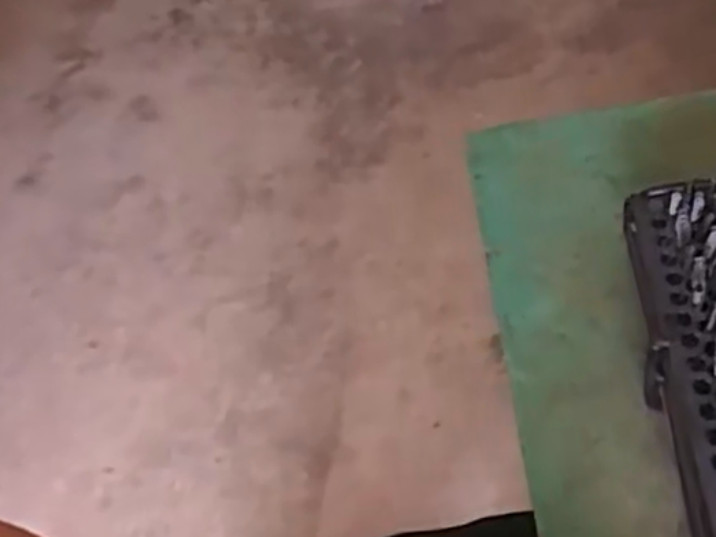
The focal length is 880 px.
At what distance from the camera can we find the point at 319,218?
1.427m

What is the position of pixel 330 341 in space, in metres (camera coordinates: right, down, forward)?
(-0.031, 0.100, 1.259)

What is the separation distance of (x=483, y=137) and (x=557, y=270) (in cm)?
12.6

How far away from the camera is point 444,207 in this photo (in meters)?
1.400

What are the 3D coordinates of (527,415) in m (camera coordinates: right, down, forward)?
(0.088, 0.076, 0.451)

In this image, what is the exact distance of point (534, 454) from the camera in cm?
43.7

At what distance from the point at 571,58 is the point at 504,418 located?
75.4cm

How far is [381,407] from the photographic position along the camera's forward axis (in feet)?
3.933

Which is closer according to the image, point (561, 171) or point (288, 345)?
point (561, 171)

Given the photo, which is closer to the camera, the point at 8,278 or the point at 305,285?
the point at 305,285

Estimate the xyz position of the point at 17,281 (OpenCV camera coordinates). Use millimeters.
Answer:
(-522, 14, 1531)

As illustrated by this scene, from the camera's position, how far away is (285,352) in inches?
50.32

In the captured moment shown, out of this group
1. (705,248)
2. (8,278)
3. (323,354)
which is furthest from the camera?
(8,278)

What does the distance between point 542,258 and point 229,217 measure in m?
1.008

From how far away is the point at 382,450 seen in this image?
3.789 feet

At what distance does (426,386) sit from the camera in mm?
1187

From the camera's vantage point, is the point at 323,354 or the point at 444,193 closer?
the point at 323,354

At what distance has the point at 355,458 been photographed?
1151 mm

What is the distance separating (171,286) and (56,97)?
2.001 feet

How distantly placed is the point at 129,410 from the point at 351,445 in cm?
33.5

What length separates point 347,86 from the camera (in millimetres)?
1609

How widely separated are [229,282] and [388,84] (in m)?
0.560

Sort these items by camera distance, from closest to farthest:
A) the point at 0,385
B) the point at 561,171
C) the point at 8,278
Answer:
the point at 561,171, the point at 0,385, the point at 8,278
